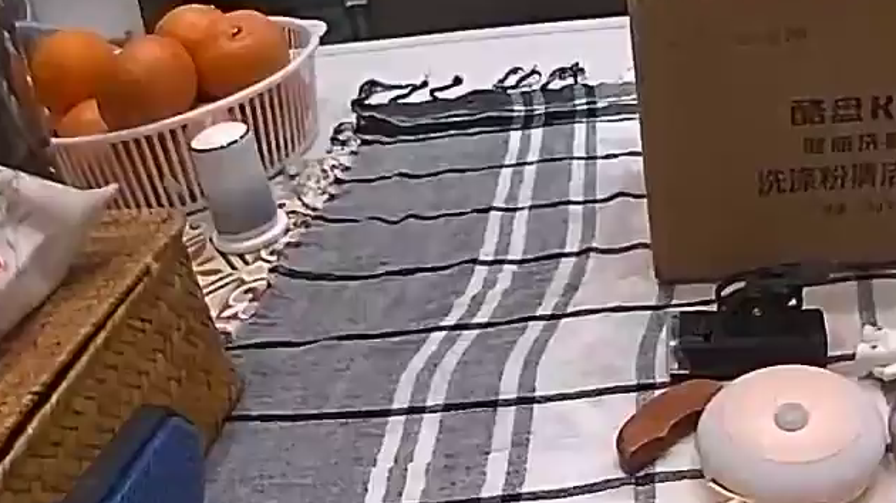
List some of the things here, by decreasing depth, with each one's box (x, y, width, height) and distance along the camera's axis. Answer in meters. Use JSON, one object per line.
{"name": "orange fruit", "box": [27, 30, 90, 87], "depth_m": 0.599}
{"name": "orange fruit", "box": [152, 3, 73, 54], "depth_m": 0.592}
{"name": "orange fruit", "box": [195, 10, 97, 91], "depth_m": 0.567}
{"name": "white plastic fruit basket", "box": [51, 18, 275, 192], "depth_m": 0.540}
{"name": "orange fruit", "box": [97, 34, 104, 97], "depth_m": 0.523}
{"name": "white cylindrical container", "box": [192, 121, 94, 133], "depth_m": 0.512}
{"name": "black plastic object", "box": [673, 270, 156, 111], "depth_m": 0.361}
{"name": "brown wooden comb", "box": [616, 378, 106, 97], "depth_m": 0.334}

